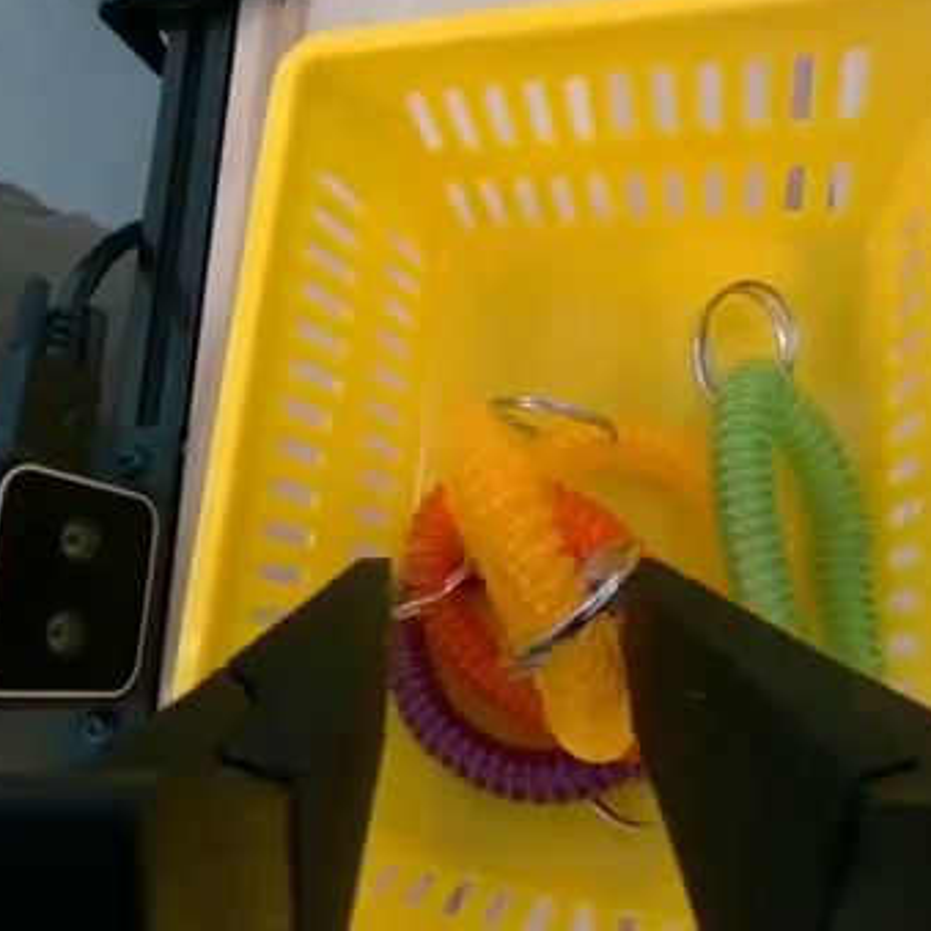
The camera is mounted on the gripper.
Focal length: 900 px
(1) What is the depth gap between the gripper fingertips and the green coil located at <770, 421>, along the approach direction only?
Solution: 44 mm
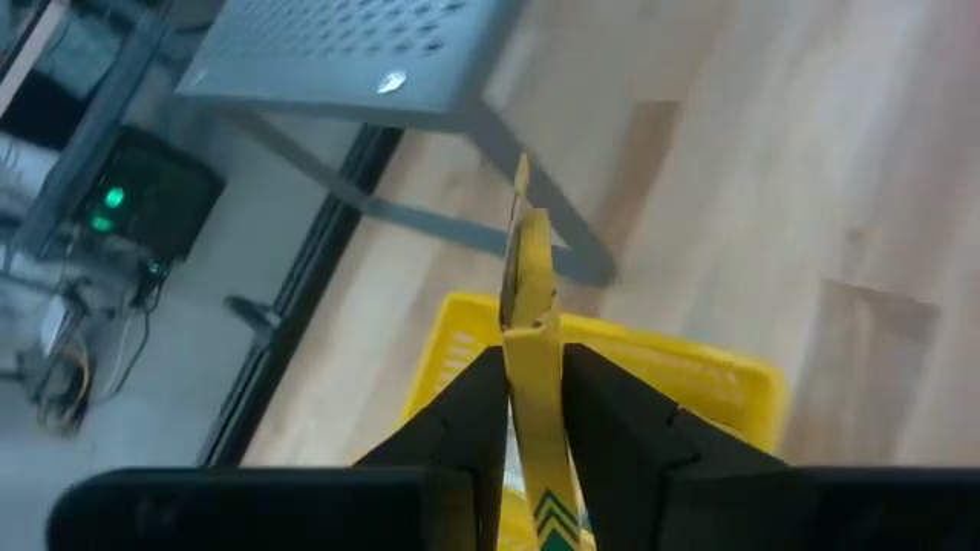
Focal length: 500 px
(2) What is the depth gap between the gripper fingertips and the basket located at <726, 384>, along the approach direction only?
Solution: 54 mm
